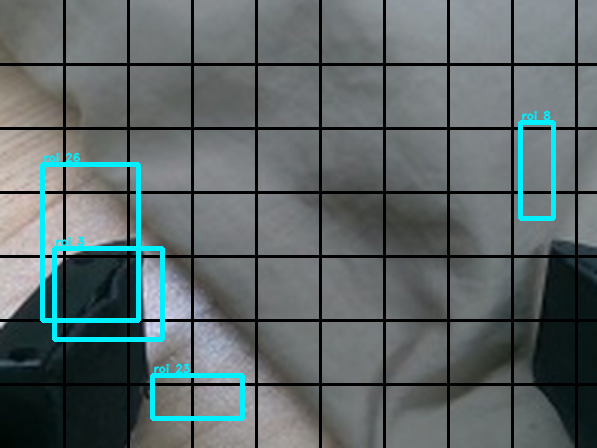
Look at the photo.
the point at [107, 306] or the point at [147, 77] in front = point at [107, 306]
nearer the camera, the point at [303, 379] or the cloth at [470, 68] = point at [303, 379]
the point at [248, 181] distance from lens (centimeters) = 10.2
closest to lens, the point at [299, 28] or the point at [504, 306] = point at [504, 306]
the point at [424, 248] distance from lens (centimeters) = 9.8
